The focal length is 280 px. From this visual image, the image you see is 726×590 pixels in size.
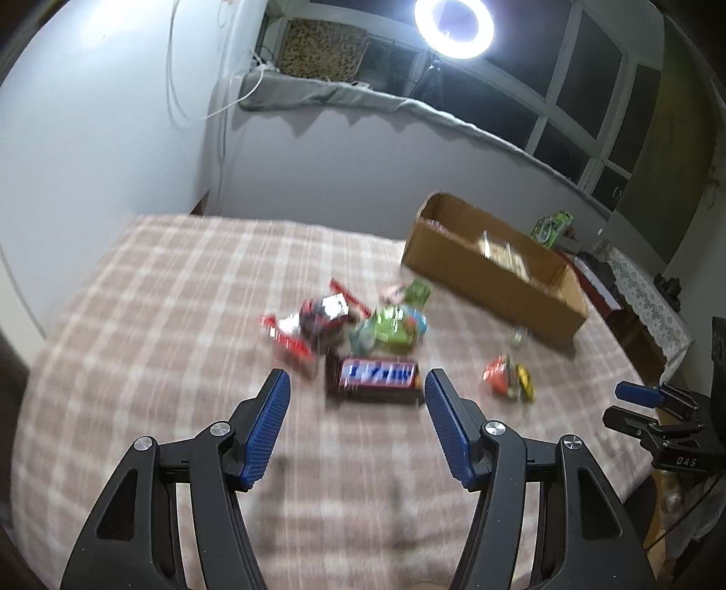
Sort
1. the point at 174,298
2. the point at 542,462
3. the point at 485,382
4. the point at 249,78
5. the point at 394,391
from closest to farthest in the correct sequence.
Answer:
the point at 542,462, the point at 394,391, the point at 174,298, the point at 485,382, the point at 249,78

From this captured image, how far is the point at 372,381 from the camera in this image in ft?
0.617

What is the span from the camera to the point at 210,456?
0.060 metres

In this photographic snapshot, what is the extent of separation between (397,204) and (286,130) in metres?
0.373

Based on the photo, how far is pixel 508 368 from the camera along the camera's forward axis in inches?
8.86

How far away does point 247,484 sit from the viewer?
6.1 centimetres

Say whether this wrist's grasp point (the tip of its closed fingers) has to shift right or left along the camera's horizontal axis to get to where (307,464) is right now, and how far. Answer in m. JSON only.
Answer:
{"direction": "left", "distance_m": 0.030}

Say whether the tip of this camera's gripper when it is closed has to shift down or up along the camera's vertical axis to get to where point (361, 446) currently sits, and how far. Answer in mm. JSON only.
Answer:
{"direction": "down", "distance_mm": 60}

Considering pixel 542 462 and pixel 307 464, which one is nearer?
pixel 542 462

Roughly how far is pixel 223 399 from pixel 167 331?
3.11 inches

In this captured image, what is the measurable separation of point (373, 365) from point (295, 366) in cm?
5.8

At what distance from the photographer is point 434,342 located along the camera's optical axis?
25.6 centimetres

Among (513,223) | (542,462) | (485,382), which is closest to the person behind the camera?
(542,462)

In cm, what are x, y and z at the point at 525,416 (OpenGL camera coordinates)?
(15.6, -10.7, -21.1)

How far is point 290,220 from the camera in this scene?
0.759 metres

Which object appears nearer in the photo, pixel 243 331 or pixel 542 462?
pixel 542 462

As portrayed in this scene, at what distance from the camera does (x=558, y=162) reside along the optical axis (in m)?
1.413

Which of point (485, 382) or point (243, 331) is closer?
point (243, 331)

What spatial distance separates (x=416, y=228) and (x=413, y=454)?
0.231m

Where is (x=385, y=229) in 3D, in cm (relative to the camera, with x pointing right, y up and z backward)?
(8.3, 21.8, -82.0)

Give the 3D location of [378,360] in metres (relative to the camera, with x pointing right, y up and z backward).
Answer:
(0.015, -0.042, -0.200)

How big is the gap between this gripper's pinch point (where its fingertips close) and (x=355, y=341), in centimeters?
8.8

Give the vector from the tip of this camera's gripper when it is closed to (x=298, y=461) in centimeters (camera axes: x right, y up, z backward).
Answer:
(-3.6, -6.2, -1.7)

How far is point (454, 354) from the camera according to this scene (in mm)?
252

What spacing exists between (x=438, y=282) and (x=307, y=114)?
0.539 m

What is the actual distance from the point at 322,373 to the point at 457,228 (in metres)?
0.347

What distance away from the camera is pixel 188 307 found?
211 millimetres
